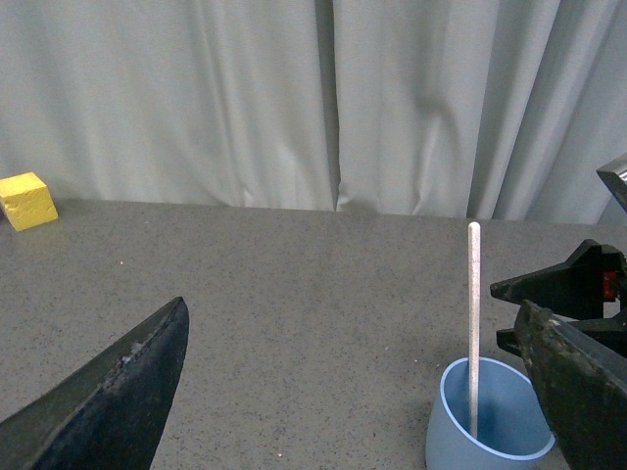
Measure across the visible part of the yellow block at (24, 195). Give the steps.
Physical span ≈ 8.2 cm
Edge pixels: (18, 175), (35, 226)
Span in pixels = √((35 - 18)² + (226 - 175)²) = 54 px
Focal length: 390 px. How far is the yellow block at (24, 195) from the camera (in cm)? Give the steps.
Distance = focal length × physical span / span in pixels = 390 × 8.2 / 54 = 59.2 cm
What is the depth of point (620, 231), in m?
0.703
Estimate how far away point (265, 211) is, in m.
0.688
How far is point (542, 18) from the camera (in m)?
0.518
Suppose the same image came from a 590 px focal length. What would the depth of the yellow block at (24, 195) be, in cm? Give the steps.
Distance = focal length × physical span / span in pixels = 590 × 8.2 / 54 = 89.6 cm
